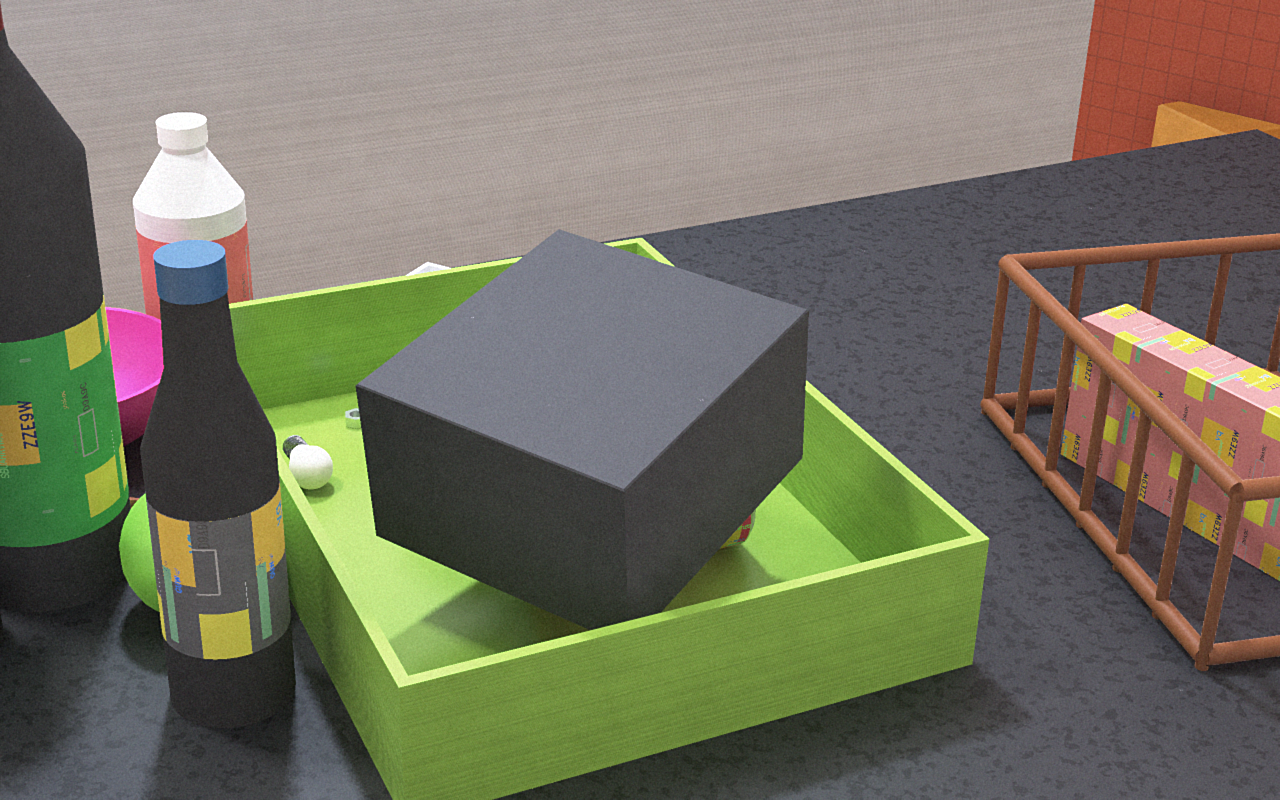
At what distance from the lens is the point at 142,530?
2.948 feet

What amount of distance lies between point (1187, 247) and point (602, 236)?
2.220 feet

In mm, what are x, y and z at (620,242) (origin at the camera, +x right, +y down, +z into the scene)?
(-13, -104, 1189)

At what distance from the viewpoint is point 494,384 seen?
856mm

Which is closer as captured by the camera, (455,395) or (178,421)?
(178,421)

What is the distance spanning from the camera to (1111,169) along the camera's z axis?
1.54 metres

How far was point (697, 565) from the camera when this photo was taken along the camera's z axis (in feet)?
2.90

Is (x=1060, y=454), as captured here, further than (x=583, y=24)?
No

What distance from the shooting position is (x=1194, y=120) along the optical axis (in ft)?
10.30

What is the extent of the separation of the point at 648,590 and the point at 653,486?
59 mm

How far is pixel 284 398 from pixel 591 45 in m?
0.58

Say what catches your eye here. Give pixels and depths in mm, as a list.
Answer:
- bulb (307, 463): 1028 mm
- nut (353, 418): 1105 mm

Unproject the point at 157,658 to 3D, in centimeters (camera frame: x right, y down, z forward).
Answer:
(-24.1, 12.9, 90.3)

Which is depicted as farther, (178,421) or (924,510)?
(924,510)

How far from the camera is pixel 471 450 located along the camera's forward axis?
0.83m

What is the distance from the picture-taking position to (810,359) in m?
1.21

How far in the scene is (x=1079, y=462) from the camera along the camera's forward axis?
3.588 feet

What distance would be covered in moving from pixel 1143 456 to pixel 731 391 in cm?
24.9
